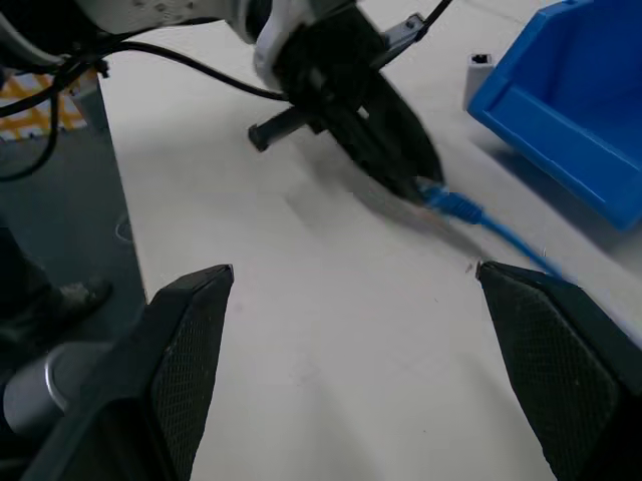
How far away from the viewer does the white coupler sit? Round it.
27 centimeters or so.
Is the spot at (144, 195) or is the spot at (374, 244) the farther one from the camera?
The spot at (144, 195) is the more distant one.
